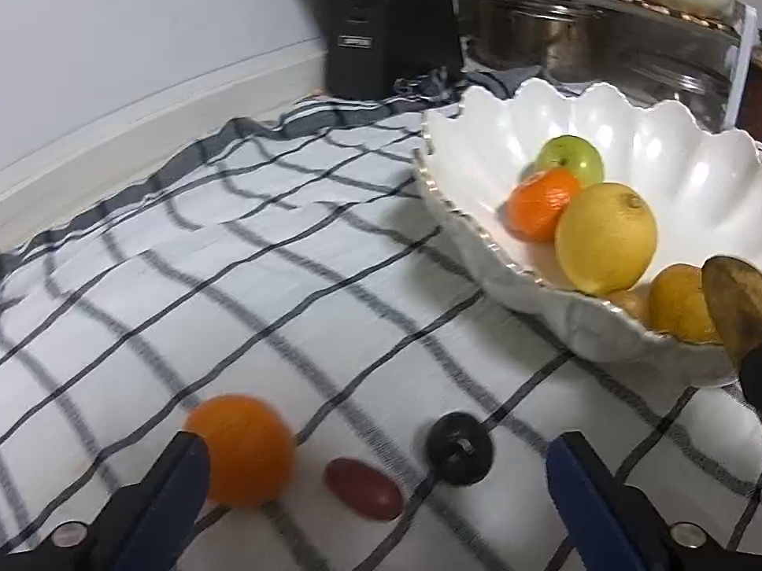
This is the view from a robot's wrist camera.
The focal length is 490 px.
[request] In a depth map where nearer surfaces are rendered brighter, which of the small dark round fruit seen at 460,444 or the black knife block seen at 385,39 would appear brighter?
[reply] The small dark round fruit
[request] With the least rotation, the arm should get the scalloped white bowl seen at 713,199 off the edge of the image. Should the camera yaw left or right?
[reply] Left
